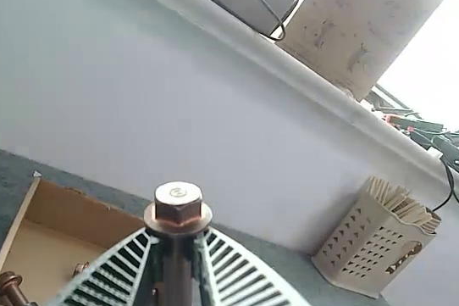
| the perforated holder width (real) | 11.8 cm |
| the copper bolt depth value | 12.3 cm |
